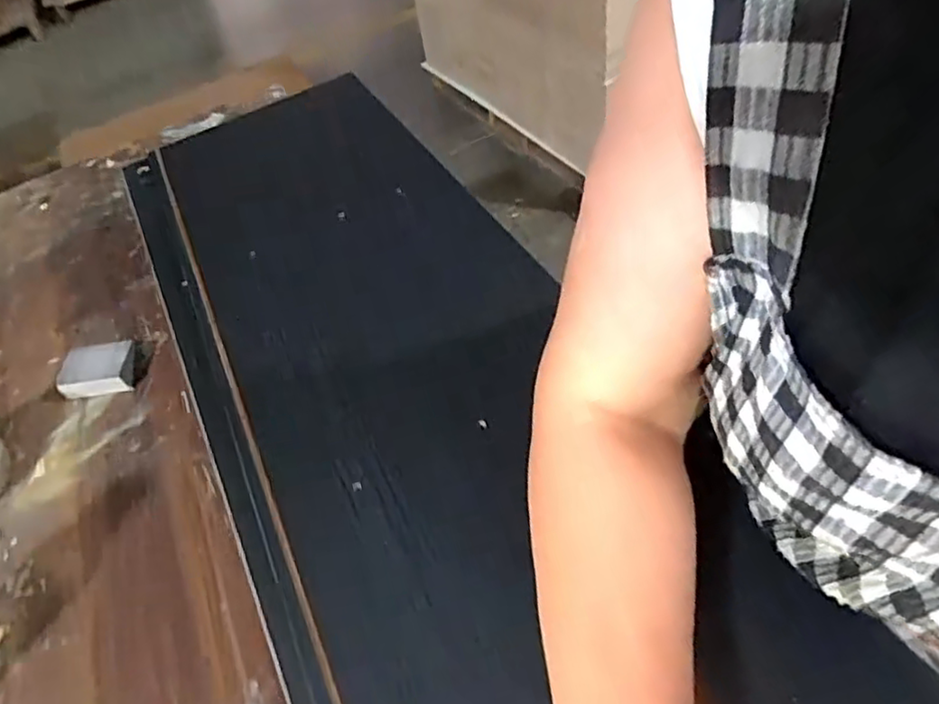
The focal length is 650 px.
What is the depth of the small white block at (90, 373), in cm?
65.1
